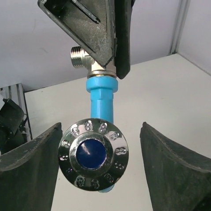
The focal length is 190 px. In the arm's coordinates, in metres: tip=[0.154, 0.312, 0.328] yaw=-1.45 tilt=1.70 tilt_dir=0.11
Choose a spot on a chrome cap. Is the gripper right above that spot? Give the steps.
Chrome cap: at (93, 153)
Spot straight below the gripper: (101, 126)
Offset right in the image ≈ -0.003 m
Offset up in the image ≈ -0.043 m
Image right, in the arm's axes = (cos(yaw), sin(yaw)) = (cos(-1.45), sin(-1.45)) = (0.121, -0.993)
Image up, in the arm's axes = (-sin(yaw), cos(yaw)) = (0.993, 0.121)
Move = offset right × image right + offset up × image up = -0.003 × (0.121, -0.993) + (-0.043) × (0.993, 0.121) = (-0.043, -0.002) m
Goal = tip + move = (0.154, 0.312) + (-0.043, -0.002) = (0.111, 0.310) m
Length of the move = √((-0.043)² + (-0.002)²) = 0.043 m
Lined up (within 0.02 m)? 0.043 ≥ 0.02, so no
